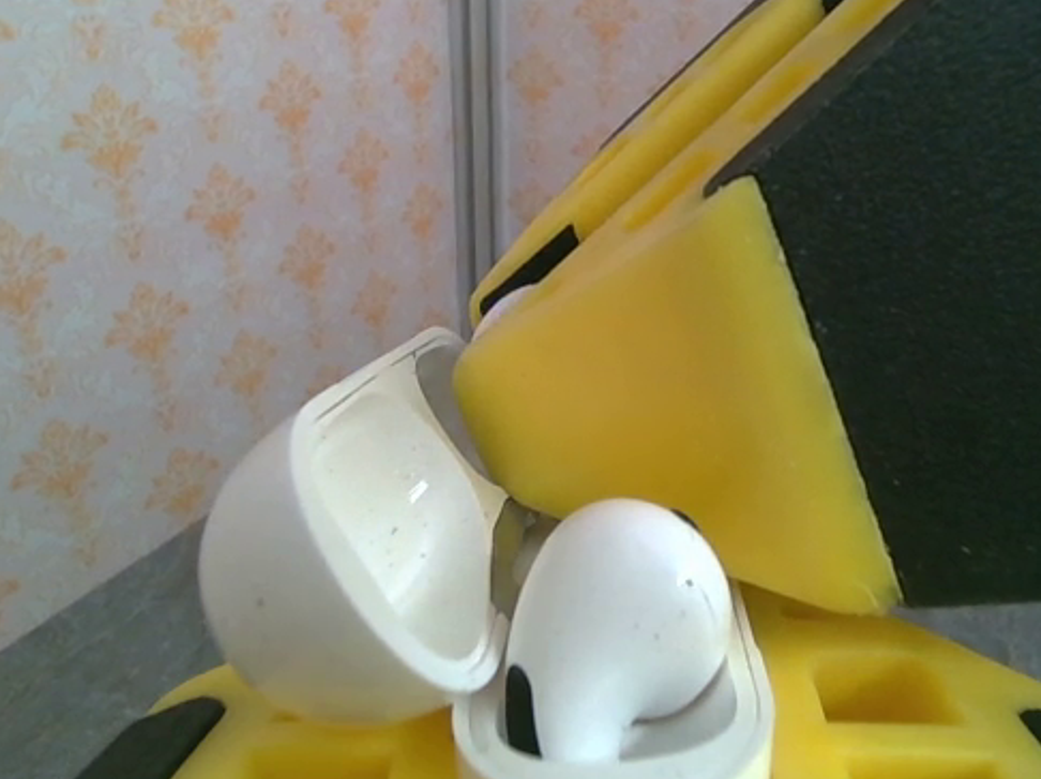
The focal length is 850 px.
check: width of the white stemmed plastic earbud seen at (620,638) < 0.03 m? Answer in JSON. -> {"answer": true}
how far between the white stemmed plastic earbud seen at (620,638) and the white charging case seen at (348,581)
In m, please. Answer in JSON. -> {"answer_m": 0.020}
